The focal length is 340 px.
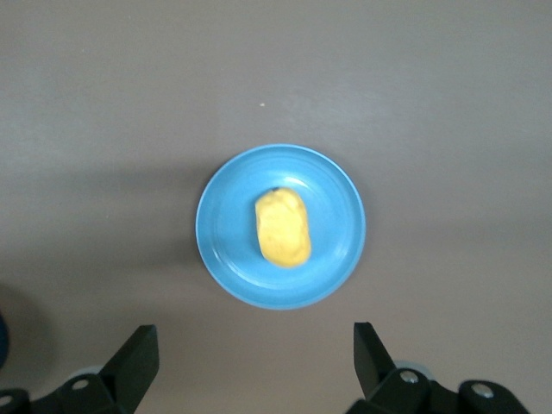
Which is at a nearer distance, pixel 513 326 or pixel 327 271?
pixel 327 271

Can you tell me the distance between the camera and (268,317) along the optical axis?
1.419 feet

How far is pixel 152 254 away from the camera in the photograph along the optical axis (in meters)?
0.414

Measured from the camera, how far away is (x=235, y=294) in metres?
0.406

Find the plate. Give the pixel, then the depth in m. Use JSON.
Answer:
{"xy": [226, 216], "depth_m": 0.400}

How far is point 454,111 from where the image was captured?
0.391 meters

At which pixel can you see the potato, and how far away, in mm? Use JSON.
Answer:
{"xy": [284, 228], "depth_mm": 362}

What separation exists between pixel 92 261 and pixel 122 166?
12.8 cm

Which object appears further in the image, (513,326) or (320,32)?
(513,326)

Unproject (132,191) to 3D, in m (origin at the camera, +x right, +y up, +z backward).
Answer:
(-0.175, 0.021, -0.399)

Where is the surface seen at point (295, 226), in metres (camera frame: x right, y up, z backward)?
(0.019, -0.020, -0.363)

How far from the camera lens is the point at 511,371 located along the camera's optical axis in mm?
454

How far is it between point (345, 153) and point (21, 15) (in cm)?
39.0

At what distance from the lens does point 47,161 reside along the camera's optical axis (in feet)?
1.282

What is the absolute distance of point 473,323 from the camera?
0.440 metres

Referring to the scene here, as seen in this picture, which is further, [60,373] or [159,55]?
[60,373]

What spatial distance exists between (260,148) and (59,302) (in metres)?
0.324

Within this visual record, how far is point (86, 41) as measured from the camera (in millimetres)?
369

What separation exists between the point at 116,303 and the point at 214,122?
260mm
